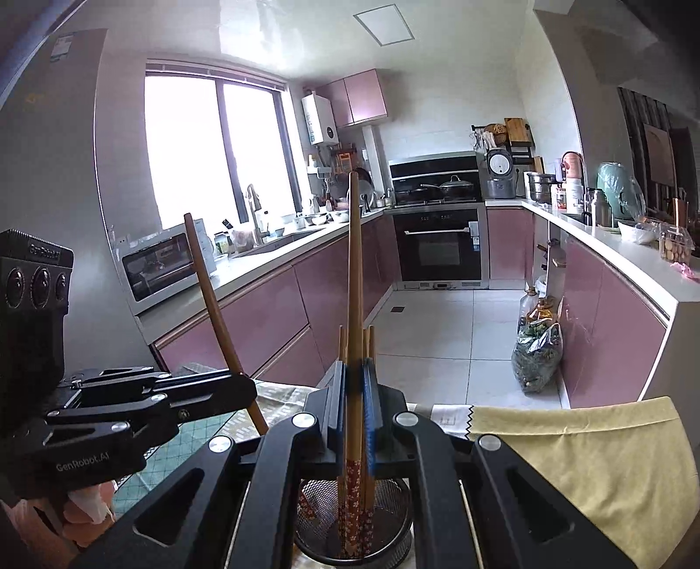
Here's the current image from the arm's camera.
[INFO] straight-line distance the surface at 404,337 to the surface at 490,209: 1.3 m
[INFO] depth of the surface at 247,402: 0.1 m
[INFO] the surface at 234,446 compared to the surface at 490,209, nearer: The surface at 234,446
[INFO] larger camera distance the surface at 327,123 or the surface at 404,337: The surface at 327,123
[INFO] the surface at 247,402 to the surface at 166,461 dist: 0.4 m
